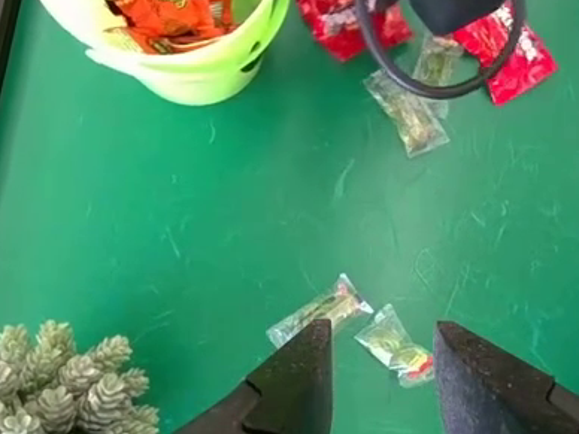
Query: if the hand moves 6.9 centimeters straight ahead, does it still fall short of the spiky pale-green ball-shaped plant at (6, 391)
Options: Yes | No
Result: Yes
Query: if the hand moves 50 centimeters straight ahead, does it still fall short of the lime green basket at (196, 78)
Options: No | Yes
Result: No
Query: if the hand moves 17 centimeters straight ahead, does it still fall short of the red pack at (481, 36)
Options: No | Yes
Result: Yes
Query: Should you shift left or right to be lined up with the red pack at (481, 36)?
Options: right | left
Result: right
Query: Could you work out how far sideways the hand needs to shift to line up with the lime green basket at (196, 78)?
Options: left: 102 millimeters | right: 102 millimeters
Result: left: 102 millimeters
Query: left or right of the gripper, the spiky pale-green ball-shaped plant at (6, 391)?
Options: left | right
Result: left
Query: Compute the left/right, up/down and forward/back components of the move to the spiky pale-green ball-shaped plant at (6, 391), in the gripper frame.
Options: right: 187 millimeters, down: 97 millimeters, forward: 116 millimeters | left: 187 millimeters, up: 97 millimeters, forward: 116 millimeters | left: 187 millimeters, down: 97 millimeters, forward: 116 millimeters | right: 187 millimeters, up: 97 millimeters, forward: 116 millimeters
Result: left: 187 millimeters, down: 97 millimeters, forward: 116 millimeters
